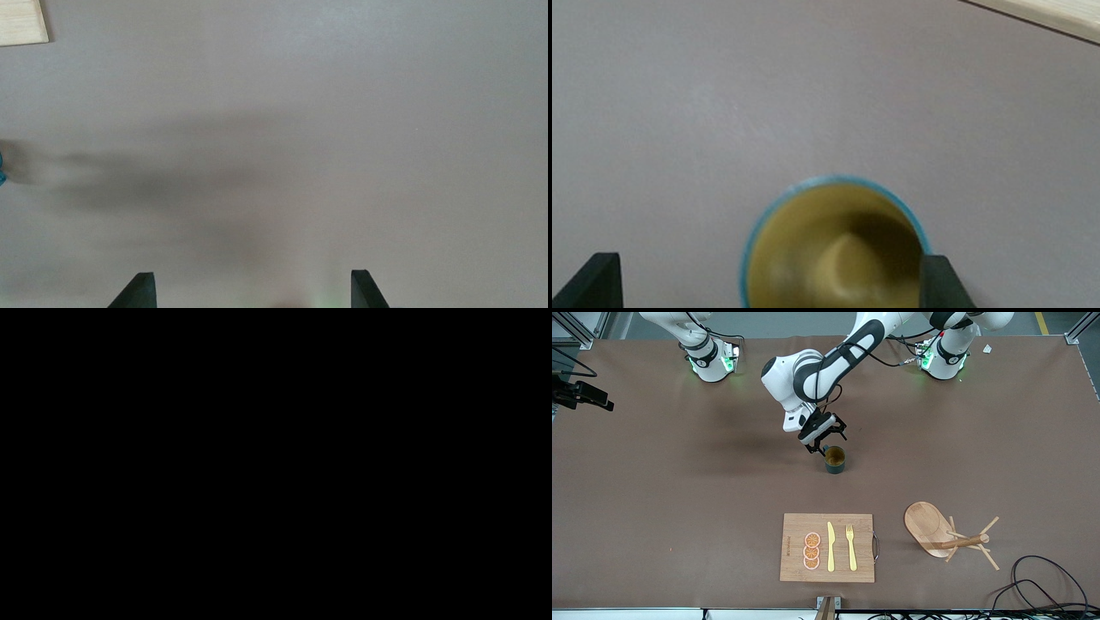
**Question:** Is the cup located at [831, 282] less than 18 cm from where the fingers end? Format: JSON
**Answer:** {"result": true}

